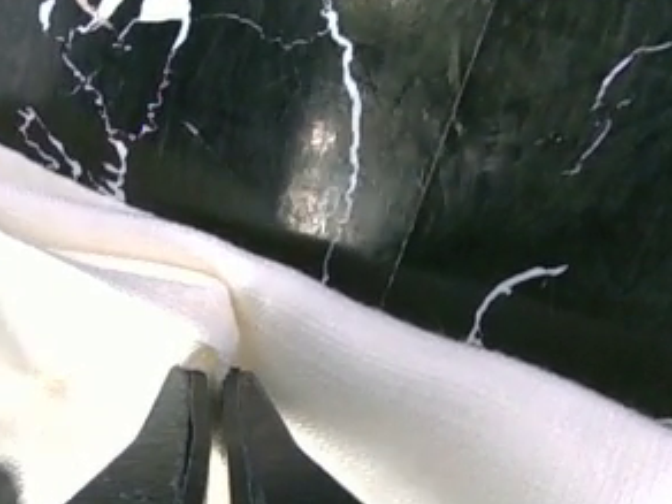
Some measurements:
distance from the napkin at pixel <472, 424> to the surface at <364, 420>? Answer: 17 mm
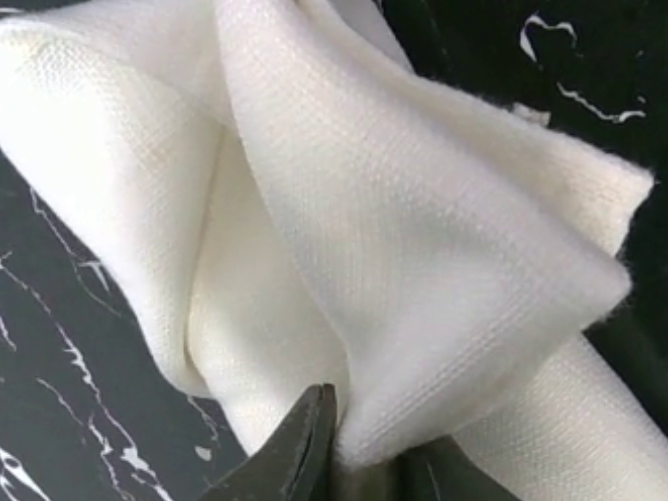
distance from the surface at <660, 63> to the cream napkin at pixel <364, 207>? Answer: 48 mm
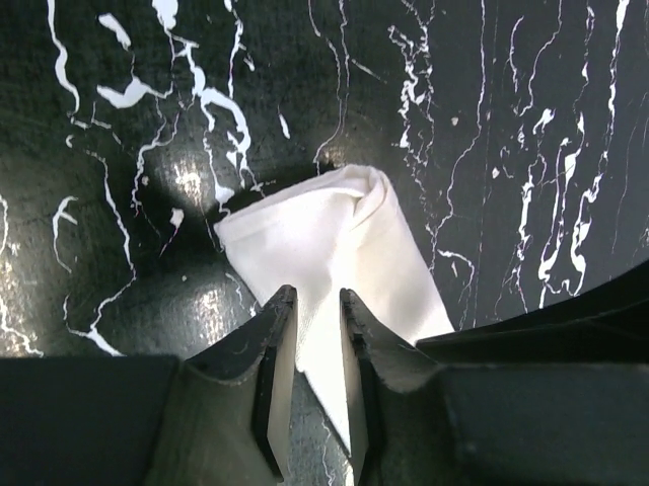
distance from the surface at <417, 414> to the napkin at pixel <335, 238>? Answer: 120 mm
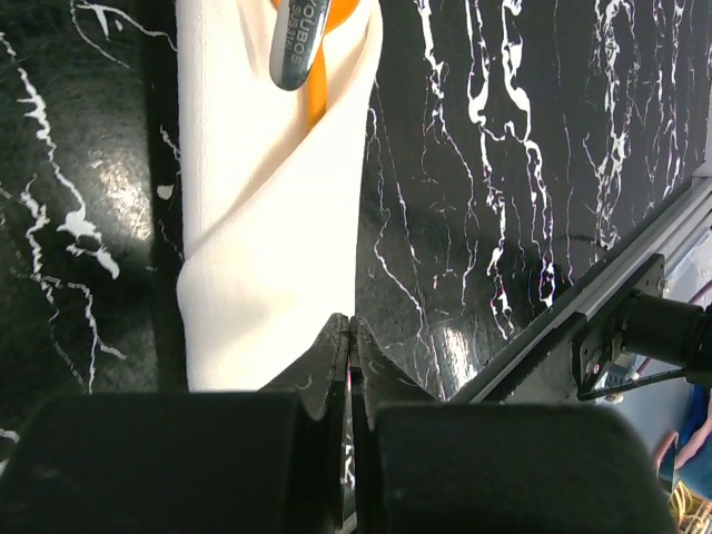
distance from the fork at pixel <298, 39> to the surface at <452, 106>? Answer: 143 mm
